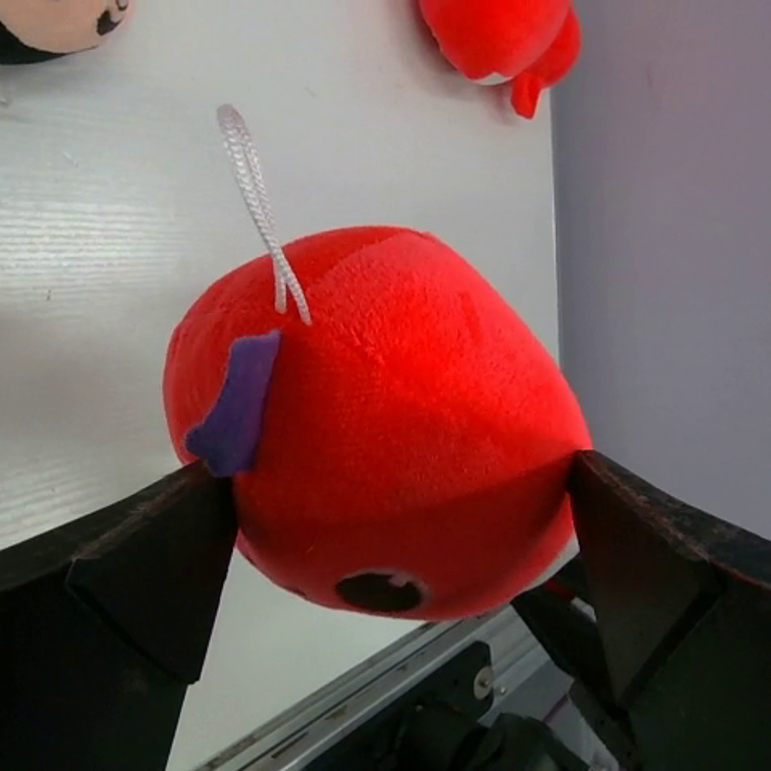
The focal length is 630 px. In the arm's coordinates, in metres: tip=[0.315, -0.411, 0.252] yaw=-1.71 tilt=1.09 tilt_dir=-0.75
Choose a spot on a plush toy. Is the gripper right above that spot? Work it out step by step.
Plush toy: pixel (498, 40)
Going straight down, the gripper lands at: (405, 462)
Offset right in the picture: about 0.252 m
Offset up in the picture: about 0.235 m
Picture right, in the arm's axes = (cos(yaw), sin(yaw)) = (cos(-1.71), sin(-1.71)) = (-0.139, -0.990)
Picture up, in the arm's axes = (-sin(yaw), cos(yaw)) = (0.990, -0.139)
Move = offset right * picture right + offset up * picture up = 0.252 * (-0.139, -0.990) + 0.235 * (0.990, -0.139) = (0.198, -0.282) m
Goal = tip + move = (0.315, -0.411) + (0.198, -0.282) = (0.513, -0.693) m
Length of the move = sqrt(0.198^2 + (-0.282)^2) = 0.345 m
Lined up (within 0.02 m)? 0.345 >= 0.02, so no
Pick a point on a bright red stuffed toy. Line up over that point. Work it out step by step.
Bright red stuffed toy: pixel (395, 429)
Going straight down, the gripper lands at: (405, 462)
Offset right in the picture: about -0.018 m
Offset up in the picture: about 0.011 m
Picture right, in the arm's axes = (cos(yaw), sin(yaw)) = (cos(-1.71), sin(-1.71)) = (-0.139, -0.990)
Picture up, in the arm's axes = (-sin(yaw), cos(yaw)) = (0.990, -0.139)
Move = offset right * picture right + offset up * picture up = -0.018 * (-0.139, -0.990) + 0.011 * (0.990, -0.139) = (0.013, 0.016) m
Goal = tip + move = (0.315, -0.411) + (0.013, 0.016) = (0.328, -0.395) m
Length of the move = sqrt(0.013^2 + 0.016^2) = 0.021 m
Lined up to begin with (within 0.02 m)? 0.021 >= 0.02, so no
